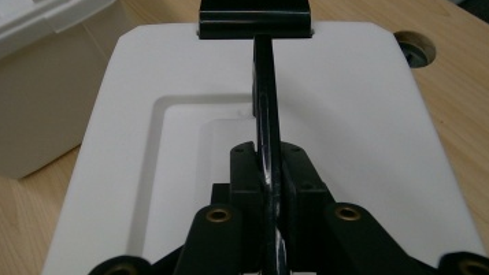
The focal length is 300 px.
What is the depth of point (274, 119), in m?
0.098
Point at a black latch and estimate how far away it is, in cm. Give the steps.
Position in the image: (240, 14)
Edges: (200, 15), (309, 13)
Apparent size = √((309 − 200)² + (15 − 13)²) = 109 px
Actual size ≈ 5.0 cm
Depth = focal length × actual size ÷ apparent size = 300 × 5.0 ÷ 109 = 13.8 cm
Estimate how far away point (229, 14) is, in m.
0.133
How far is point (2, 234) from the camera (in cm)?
24.5
